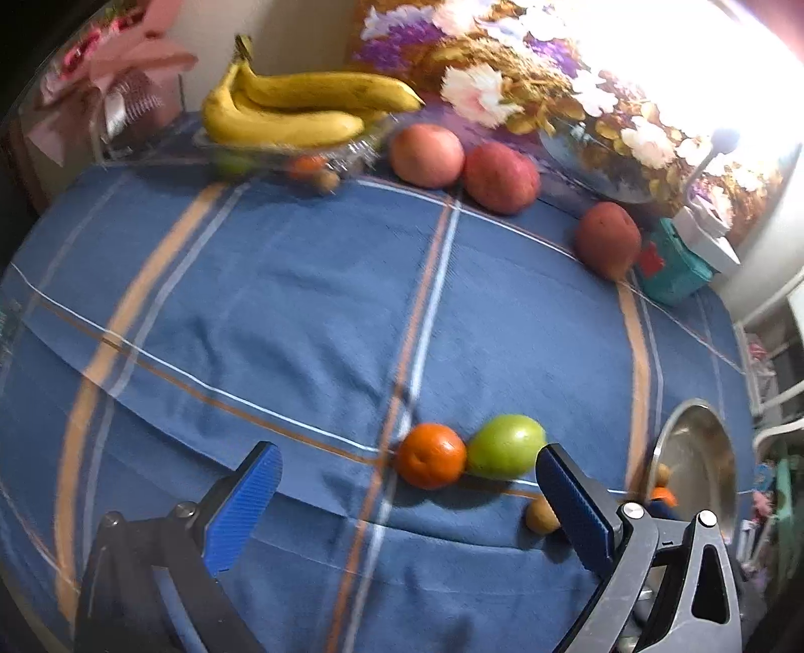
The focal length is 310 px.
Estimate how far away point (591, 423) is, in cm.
20.1
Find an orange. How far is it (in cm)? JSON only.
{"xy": [431, 459], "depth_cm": 14.9}
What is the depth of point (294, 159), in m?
0.219
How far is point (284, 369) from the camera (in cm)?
17.8
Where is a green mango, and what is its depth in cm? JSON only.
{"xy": [503, 450], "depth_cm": 15.1}
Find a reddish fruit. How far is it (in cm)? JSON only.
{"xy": [501, 178], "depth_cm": 24.1}
